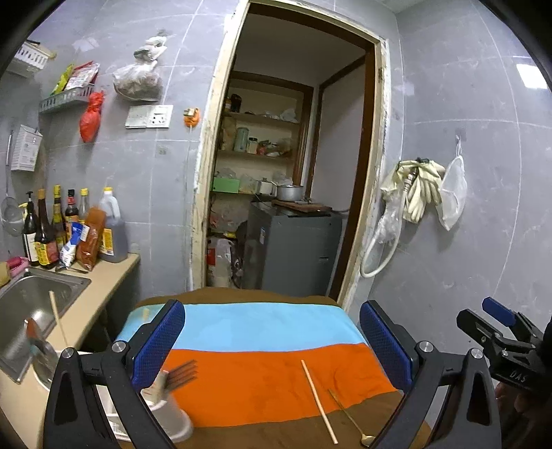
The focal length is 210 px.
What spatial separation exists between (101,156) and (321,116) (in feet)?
5.89

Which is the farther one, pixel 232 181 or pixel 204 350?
pixel 232 181

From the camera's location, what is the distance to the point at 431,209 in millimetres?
660

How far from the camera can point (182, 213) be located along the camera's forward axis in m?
0.70

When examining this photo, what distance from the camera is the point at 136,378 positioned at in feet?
0.18

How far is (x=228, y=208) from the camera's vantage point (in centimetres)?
203.9

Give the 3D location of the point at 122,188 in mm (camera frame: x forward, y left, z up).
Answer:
(606, 539, 186)

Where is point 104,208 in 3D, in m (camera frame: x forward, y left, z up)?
(0.539, 0.560, 0.107)

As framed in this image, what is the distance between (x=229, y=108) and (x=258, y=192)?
87.1 cm

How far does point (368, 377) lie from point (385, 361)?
0.36 m

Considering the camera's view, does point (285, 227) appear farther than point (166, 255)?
Yes

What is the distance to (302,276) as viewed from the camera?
134.6 cm

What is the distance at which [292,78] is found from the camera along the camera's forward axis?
165.2 centimetres

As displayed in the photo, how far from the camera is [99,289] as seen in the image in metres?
0.43

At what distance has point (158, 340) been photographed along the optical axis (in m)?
0.08

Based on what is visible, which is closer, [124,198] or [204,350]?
[204,350]

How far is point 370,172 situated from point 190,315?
0.90 m

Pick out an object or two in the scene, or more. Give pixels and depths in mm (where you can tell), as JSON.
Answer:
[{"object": "steel sink", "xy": [38, 297]}, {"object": "doorway", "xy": [286, 166], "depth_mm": 2105}, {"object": "striped cloth", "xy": [262, 328], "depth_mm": 431}, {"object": "single chopstick", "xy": [318, 401], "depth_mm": 267}, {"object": "beige bench", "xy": [104, 280], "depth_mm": 477}, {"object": "white holder cup", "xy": [171, 418]}]
